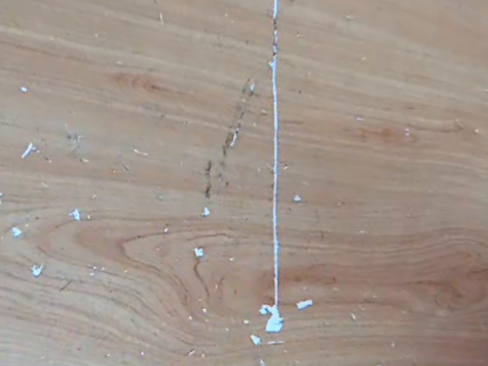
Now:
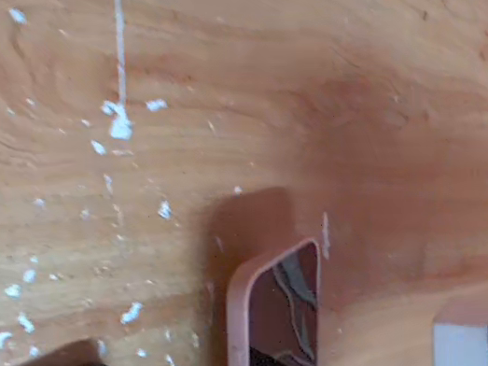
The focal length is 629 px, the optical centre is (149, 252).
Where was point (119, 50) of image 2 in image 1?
[275, 266]
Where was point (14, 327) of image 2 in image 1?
out of view
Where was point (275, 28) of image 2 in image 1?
[416, 232]
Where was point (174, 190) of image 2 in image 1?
out of view
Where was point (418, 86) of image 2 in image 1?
out of view
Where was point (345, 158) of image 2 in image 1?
out of view
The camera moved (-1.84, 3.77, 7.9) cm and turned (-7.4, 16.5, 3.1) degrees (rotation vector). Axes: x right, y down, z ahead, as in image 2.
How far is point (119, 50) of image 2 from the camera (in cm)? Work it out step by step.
Match in image 1: (275, 266)
Lens distortion: small, but non-square pixels can throw off triangulation
Depth by eye ≈ 24.7 cm
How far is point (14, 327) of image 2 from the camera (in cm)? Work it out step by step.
Match in image 1: out of view, so can't triangulate
Depth by eye ≈ 23.6 cm
